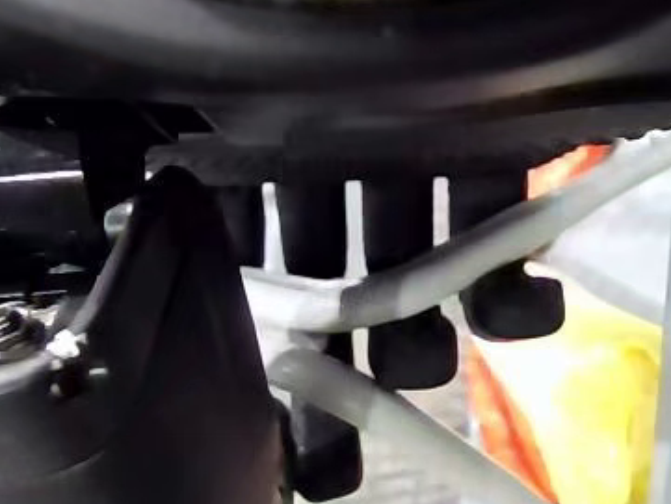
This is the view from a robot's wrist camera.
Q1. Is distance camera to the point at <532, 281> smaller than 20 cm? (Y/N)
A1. Y

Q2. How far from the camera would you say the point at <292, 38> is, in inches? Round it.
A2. 2 in

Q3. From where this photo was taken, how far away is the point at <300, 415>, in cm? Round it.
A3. 11 cm

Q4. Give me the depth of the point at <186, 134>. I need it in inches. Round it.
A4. 3 in

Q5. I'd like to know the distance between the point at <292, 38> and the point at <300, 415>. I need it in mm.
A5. 84 mm

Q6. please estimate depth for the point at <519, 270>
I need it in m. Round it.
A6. 0.13 m

